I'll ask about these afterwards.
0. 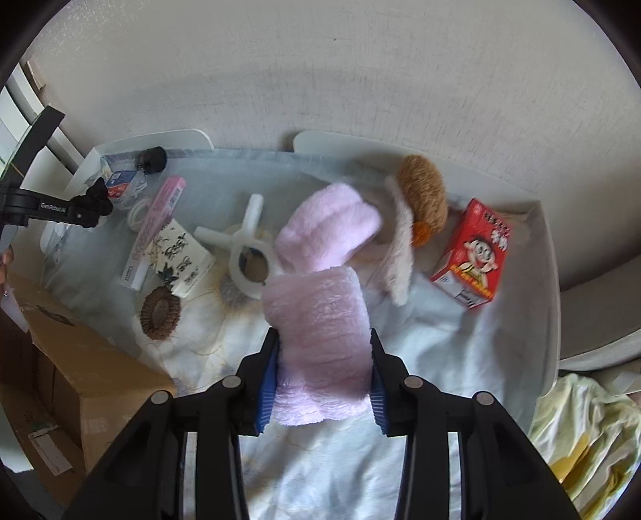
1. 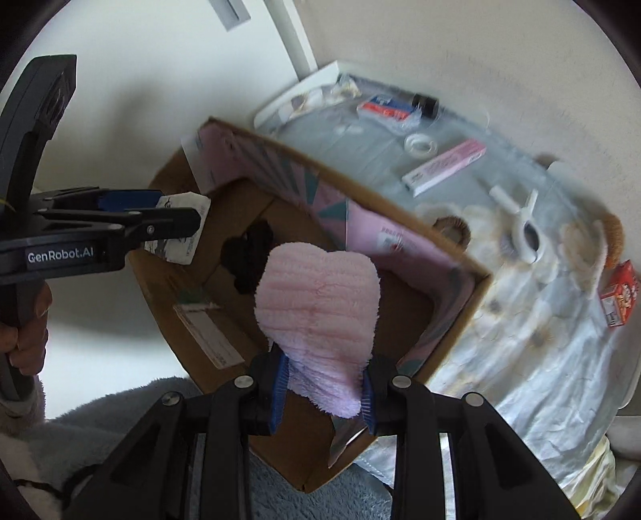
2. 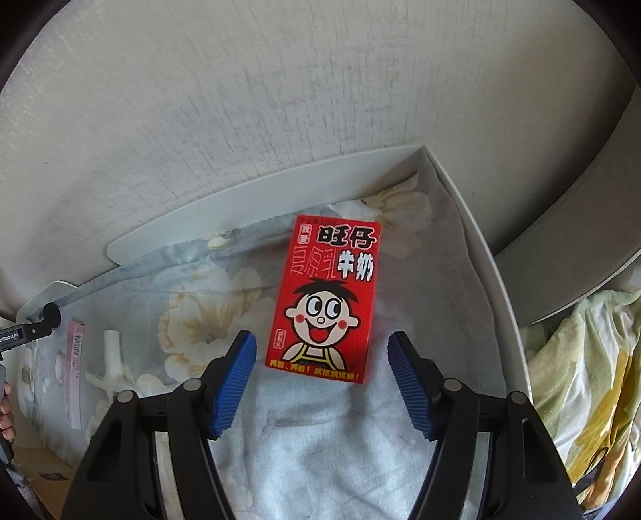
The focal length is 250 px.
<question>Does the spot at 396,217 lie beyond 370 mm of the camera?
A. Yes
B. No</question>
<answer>B.</answer>
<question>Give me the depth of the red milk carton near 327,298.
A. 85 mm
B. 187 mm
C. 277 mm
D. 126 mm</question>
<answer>D.</answer>
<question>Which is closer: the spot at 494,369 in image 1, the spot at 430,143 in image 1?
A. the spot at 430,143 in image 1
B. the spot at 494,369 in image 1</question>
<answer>B.</answer>
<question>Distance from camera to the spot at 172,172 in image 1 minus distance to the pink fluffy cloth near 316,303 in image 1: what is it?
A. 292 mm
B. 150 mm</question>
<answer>B.</answer>
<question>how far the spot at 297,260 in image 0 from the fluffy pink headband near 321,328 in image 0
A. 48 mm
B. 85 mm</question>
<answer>B.</answer>
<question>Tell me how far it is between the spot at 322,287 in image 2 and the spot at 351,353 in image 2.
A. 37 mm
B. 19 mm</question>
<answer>A.</answer>
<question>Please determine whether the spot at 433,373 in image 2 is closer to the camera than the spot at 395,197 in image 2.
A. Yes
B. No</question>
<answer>A.</answer>
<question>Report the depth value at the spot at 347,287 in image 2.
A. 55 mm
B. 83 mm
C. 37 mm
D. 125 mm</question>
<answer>D.</answer>
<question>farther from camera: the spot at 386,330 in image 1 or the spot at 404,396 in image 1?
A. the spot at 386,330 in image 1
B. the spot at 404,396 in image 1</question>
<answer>A.</answer>
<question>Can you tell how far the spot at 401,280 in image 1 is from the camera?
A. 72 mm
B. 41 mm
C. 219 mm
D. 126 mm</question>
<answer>C.</answer>
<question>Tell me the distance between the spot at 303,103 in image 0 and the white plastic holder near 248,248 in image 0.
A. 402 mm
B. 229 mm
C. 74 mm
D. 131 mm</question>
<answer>D.</answer>
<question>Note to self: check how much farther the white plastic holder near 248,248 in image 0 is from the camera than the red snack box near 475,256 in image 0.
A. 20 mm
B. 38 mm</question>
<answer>B.</answer>
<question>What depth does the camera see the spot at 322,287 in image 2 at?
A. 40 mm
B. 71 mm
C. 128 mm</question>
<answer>C.</answer>
